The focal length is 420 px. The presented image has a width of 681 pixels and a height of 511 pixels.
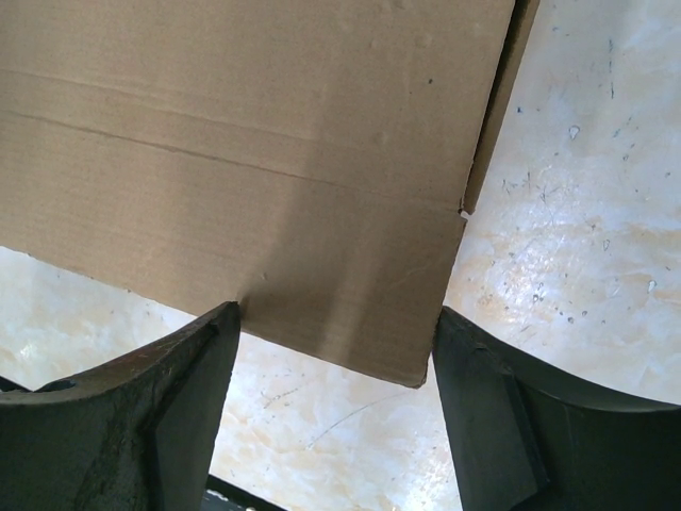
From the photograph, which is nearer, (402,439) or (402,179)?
(402,179)

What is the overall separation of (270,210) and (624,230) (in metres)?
0.167

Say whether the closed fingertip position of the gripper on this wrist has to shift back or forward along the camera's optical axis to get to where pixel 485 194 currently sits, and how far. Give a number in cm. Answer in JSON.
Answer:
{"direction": "forward", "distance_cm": 5.8}

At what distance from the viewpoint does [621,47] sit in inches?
6.91

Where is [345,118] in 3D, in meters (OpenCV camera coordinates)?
(0.002, -0.045, 0.135)

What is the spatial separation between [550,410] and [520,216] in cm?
15.8

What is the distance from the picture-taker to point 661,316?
20.3cm

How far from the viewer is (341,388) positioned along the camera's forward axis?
0.264 m

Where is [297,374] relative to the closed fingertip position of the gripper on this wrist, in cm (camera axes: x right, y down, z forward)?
(-2.4, 5.4, 12.0)

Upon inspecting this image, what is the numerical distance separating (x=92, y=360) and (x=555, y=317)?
32.2 cm

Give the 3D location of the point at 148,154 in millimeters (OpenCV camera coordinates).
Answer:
(-74, -40, 159)

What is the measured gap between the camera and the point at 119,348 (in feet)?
0.997

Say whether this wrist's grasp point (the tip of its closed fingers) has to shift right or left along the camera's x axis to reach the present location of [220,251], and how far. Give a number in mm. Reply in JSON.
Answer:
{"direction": "left", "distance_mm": 40}

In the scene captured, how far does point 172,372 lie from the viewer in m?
0.090

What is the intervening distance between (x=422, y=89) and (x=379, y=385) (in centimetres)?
18.2

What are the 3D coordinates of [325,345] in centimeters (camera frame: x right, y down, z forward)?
(-0.5, 3.0, 14.3)

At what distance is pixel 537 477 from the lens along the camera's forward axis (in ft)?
0.229

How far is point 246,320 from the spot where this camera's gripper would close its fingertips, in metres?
0.030

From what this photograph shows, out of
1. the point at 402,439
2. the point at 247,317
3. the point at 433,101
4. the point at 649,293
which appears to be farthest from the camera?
the point at 402,439

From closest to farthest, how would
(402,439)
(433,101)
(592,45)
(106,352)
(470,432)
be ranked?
(470,432) → (433,101) → (592,45) → (402,439) → (106,352)

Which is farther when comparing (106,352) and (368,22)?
(106,352)

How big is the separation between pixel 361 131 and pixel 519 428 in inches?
3.79

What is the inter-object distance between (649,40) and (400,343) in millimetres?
166

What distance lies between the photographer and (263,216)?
5.72 inches

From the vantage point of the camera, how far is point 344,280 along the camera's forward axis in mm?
139

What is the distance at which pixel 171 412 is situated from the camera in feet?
0.289
